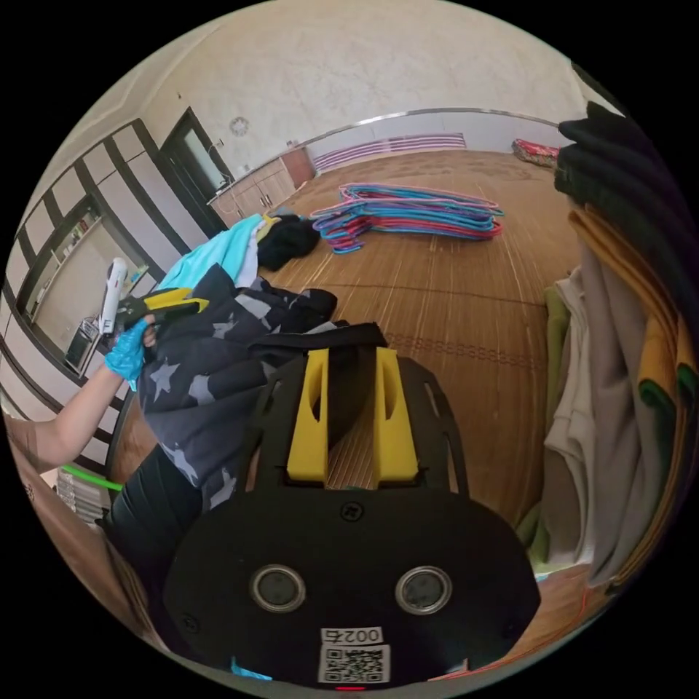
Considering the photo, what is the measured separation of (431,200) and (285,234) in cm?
32.8

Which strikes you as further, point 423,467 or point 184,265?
point 184,265

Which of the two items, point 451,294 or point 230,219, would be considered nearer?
point 451,294

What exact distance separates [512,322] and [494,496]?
198mm

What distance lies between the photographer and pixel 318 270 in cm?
38.5

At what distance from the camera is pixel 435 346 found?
0.224 m

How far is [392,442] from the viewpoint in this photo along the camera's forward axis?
0.068 meters

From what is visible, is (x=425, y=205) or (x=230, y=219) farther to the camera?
(x=230, y=219)

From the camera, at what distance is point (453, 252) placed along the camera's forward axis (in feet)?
0.997

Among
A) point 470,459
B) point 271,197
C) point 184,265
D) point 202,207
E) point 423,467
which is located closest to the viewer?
point 423,467

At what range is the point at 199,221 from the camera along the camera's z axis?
2.012m

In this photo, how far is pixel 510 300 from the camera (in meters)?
0.223

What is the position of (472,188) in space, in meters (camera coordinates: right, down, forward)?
(0.390, -0.530, 0.456)

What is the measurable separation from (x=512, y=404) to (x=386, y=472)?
18.3cm

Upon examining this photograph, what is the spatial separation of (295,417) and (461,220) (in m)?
0.359

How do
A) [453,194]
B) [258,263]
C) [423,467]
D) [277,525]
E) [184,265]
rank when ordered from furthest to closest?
[184,265]
[258,263]
[453,194]
[423,467]
[277,525]

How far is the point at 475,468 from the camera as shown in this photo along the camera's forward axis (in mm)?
146

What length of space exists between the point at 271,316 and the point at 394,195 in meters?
0.420

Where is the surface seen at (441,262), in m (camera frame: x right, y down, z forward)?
(0.149, -0.149, 0.298)

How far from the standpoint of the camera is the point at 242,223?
0.465 metres

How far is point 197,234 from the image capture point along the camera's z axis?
2.064 meters

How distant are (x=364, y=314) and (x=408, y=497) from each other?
251mm

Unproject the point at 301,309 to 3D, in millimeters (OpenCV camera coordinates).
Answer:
(-72, -61, 279)
